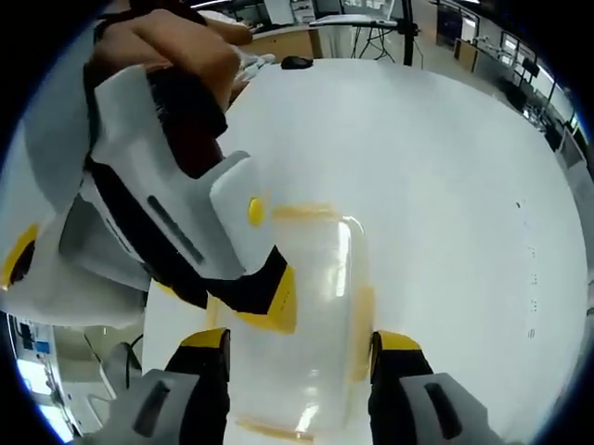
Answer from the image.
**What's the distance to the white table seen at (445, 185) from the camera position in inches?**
roughly 7.9 inches

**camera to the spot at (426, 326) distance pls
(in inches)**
roughly 6.1 inches

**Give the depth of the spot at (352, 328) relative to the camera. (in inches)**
roughly 6.8 inches

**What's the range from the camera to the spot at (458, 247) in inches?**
roughly 6.8 inches

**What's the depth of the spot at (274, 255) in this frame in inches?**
roughly 2.8 inches

